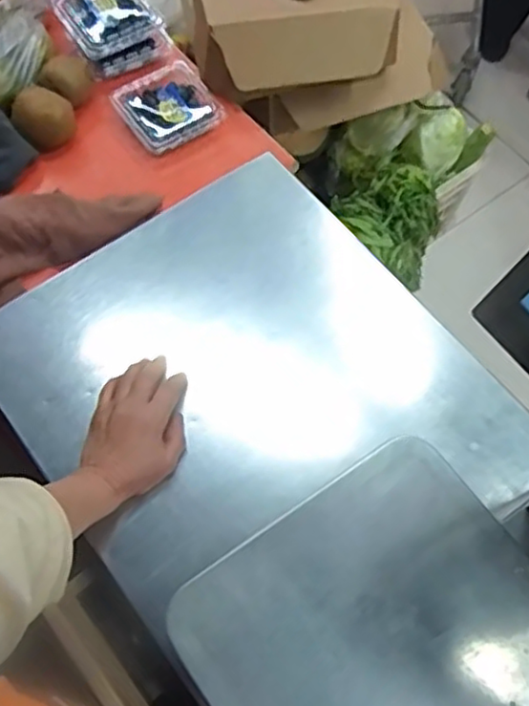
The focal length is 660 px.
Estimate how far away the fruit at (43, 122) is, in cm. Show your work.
Endpoints: (17, 94), (69, 140)
True size ≈ 9.2 cm
Apparent size = √((69 - 17)² + (140 - 94)²) = 69 px
Distance = focal length × true size / apparent size = 660 × 9.2 / 69 = 88.0 cm
